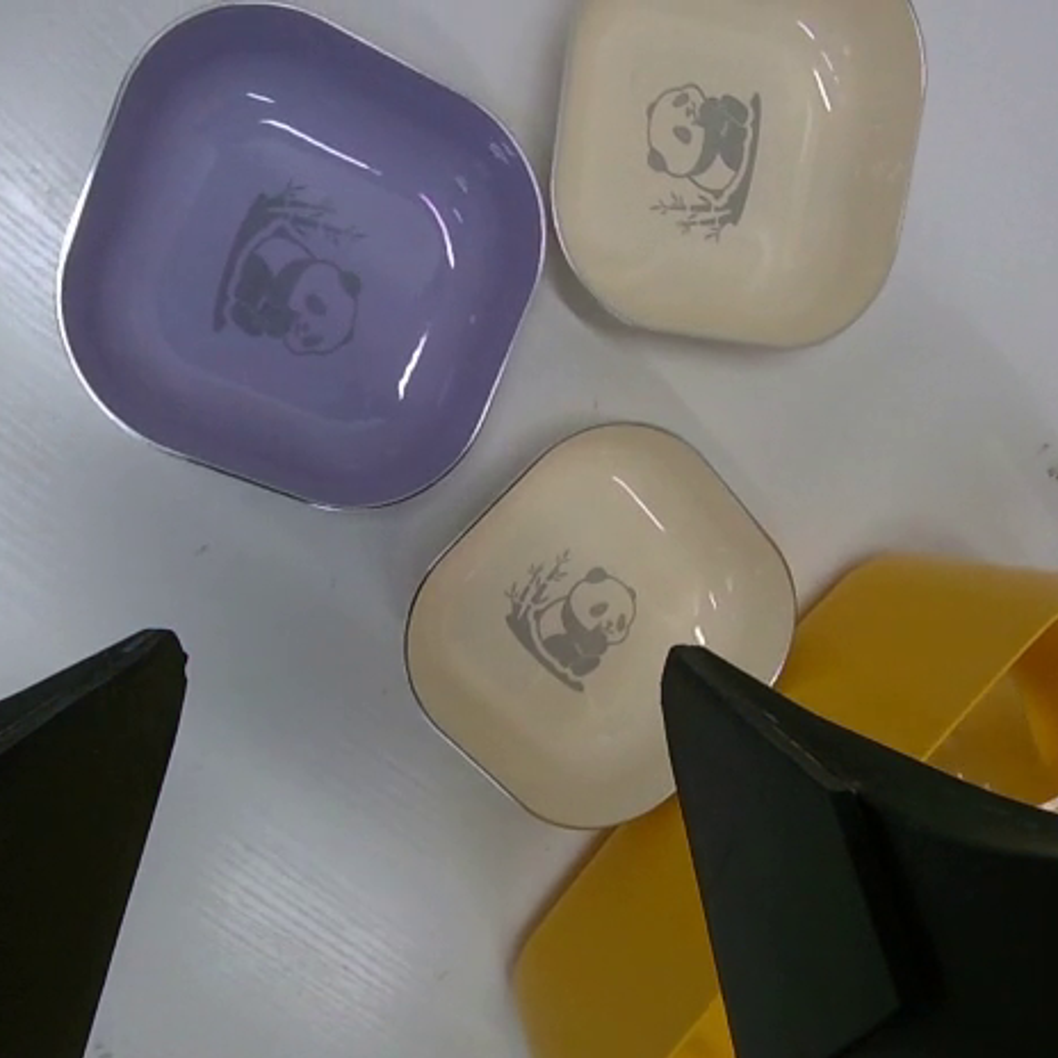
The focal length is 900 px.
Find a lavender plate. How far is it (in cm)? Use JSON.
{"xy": [304, 251], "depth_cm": 31.7}
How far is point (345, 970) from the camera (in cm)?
38.0
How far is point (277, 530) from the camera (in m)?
0.335
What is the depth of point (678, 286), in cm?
35.6
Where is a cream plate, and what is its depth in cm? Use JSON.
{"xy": [619, 557], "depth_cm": 37.2}
